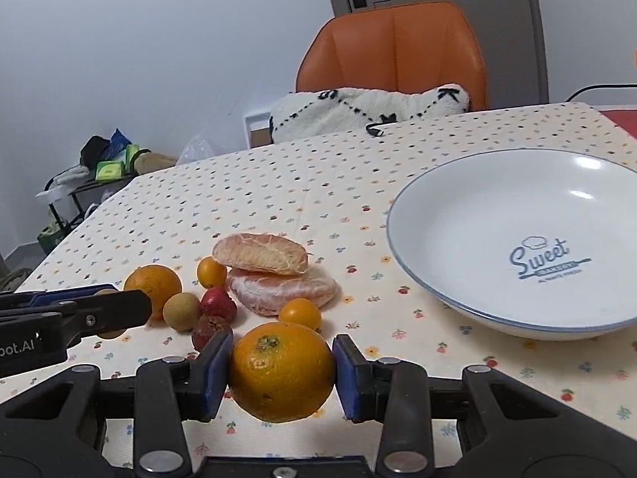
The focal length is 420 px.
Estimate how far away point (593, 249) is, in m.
0.224
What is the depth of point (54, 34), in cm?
171.2
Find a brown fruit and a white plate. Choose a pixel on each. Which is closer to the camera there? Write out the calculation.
Brown fruit: pixel (181, 312), depth ≈ 27.3 cm
White plate: pixel (556, 242), depth ≈ 24.3 cm
Depths: 24.3 < 27.3
Closer: white plate
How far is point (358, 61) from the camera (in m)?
0.957
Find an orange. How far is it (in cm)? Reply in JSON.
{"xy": [280, 365], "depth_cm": 12.0}
